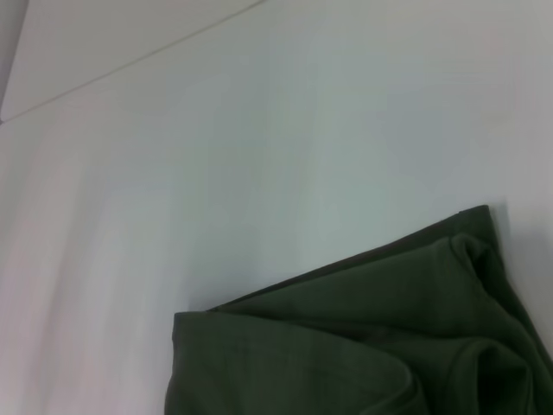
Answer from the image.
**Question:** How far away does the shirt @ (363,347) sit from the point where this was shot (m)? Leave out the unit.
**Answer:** 0.278

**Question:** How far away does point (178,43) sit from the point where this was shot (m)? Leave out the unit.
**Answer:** 0.533

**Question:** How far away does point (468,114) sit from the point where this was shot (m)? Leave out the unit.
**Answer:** 0.293

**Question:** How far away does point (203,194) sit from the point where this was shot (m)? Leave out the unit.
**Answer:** 0.429

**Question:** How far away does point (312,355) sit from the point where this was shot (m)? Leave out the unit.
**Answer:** 0.306

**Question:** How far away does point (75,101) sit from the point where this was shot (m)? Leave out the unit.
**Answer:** 0.666

